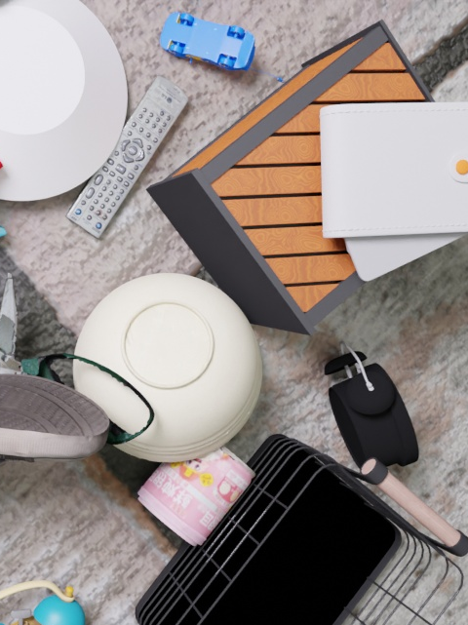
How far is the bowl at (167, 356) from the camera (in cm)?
67.5
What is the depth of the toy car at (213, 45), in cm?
72.3
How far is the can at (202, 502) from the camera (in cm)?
72.4
